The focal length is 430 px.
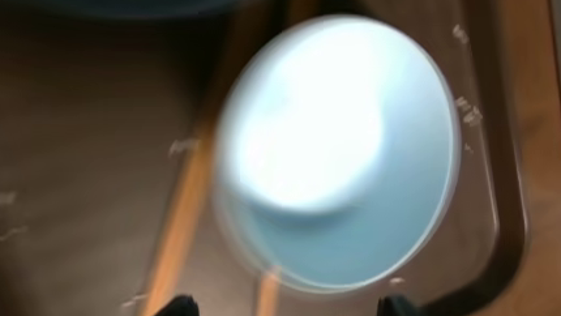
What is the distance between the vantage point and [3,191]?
19.0 centimetres

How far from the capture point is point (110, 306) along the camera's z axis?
8.29 inches

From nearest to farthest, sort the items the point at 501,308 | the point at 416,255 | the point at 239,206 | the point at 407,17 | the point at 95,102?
1. the point at 95,102
2. the point at 239,206
3. the point at 407,17
4. the point at 416,255
5. the point at 501,308

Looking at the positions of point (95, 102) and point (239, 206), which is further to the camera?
point (239, 206)

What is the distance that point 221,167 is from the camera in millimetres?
219

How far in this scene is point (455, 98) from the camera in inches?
10.13

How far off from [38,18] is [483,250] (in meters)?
0.285

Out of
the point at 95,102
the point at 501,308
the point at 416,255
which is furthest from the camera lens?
the point at 501,308

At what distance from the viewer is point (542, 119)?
28.1 centimetres

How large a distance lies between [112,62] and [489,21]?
0.210 metres

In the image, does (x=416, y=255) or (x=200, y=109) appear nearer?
(x=200, y=109)

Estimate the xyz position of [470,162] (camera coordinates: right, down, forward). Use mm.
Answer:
(120, 3, 266)

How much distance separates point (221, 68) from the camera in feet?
0.699

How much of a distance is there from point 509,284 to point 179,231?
216mm

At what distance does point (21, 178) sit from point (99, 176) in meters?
0.033

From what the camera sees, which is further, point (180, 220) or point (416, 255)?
point (416, 255)

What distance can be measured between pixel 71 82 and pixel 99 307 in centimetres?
11.0

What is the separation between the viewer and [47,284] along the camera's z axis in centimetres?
20.0

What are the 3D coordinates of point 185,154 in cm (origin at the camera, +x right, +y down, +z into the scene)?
(-4.7, -0.2, 21.3)

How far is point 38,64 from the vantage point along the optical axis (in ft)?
0.619

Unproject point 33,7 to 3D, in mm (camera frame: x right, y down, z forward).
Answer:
(-108, -66, 186)

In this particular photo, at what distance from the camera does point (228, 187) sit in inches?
8.70

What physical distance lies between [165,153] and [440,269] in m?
0.186
